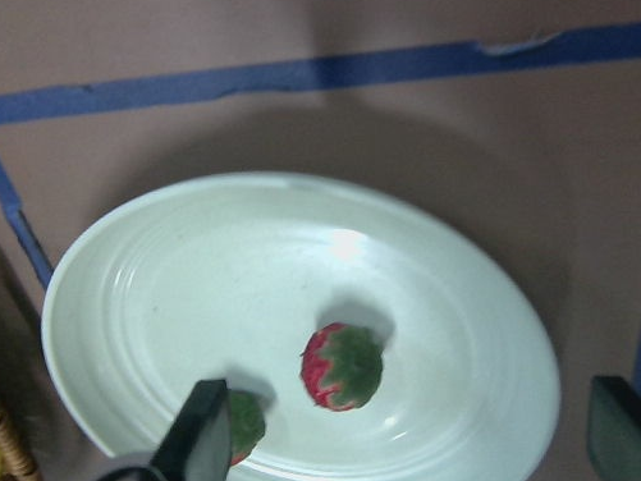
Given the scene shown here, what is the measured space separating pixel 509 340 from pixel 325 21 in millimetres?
124

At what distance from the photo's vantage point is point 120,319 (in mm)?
244

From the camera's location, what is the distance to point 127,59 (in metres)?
0.19

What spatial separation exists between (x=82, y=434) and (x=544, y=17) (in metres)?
0.29

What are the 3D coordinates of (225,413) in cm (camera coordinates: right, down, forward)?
(-2.2, 4.0, 14.1)

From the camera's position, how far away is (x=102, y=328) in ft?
0.80

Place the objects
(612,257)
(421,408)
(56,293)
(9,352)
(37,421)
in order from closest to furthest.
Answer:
(612,257)
(56,293)
(421,408)
(9,352)
(37,421)

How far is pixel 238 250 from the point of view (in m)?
0.22

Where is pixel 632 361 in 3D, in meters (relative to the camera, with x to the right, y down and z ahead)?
(0.121, 0.047, 0.223)

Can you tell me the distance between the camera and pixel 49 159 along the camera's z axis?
21.7cm

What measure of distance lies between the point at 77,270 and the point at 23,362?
0.10 m

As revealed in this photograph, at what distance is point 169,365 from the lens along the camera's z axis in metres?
0.26

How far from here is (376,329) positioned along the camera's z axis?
230mm

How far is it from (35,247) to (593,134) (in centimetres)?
20.8

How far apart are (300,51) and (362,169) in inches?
1.65

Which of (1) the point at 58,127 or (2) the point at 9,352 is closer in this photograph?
(1) the point at 58,127

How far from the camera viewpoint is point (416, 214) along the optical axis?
0.17 meters

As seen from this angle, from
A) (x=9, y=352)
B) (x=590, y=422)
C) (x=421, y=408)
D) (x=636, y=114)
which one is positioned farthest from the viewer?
(x=9, y=352)

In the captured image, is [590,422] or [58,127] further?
[58,127]

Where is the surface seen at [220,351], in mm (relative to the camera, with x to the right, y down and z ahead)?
(-41, 46, 252)

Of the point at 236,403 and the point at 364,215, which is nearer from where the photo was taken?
the point at 364,215

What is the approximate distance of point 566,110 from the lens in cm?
17.2

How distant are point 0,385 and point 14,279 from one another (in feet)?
0.25
